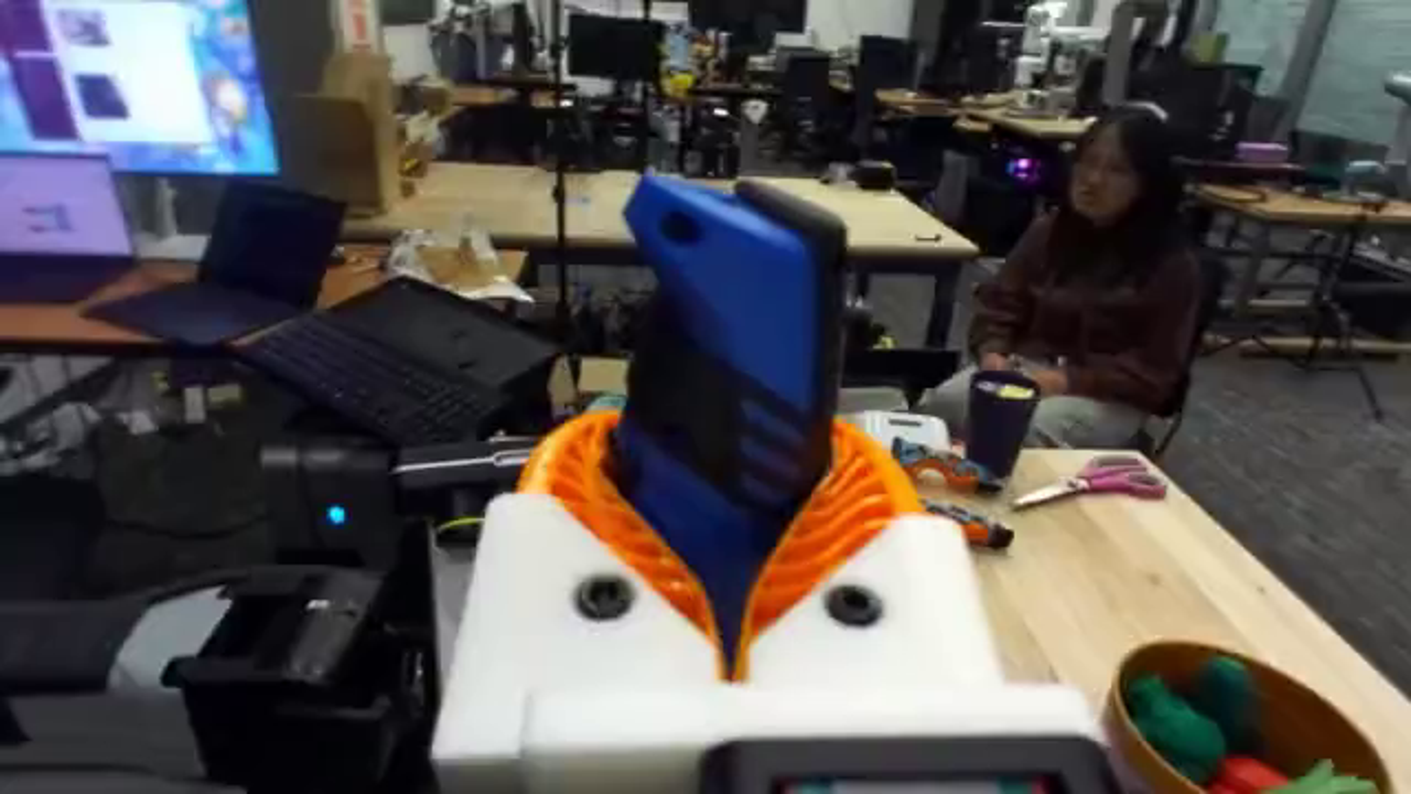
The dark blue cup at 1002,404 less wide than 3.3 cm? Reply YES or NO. NO
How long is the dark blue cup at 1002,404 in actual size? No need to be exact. Approximately 11 cm
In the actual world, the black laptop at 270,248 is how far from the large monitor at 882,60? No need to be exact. Approximately 485 cm
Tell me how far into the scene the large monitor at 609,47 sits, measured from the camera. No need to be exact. Approximately 411 cm
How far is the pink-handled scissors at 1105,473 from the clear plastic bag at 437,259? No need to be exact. Approximately 124 cm
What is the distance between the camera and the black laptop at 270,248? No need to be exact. Approximately 158 cm
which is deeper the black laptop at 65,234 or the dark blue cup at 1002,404 The black laptop
